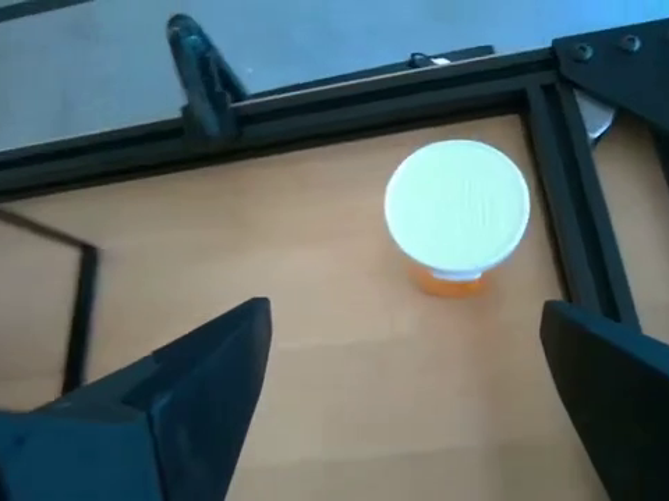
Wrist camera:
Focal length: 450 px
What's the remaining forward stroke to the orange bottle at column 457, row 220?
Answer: 39 millimeters more.
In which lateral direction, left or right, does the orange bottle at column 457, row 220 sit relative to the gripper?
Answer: For the orange bottle at column 457, row 220, it's right.
